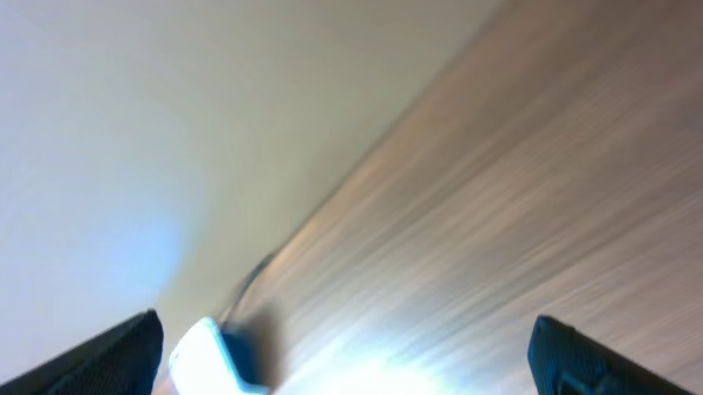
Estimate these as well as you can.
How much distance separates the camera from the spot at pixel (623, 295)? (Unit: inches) Roughly 11.0 in.
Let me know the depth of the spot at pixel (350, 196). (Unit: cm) Around 49.2 cm.
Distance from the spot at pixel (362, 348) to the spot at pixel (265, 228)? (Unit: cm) Just about 20.3 cm.
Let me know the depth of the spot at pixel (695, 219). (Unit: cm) It's roughly 26.3 cm from the lens.
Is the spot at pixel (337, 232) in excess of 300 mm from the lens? Yes
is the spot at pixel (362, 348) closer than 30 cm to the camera No
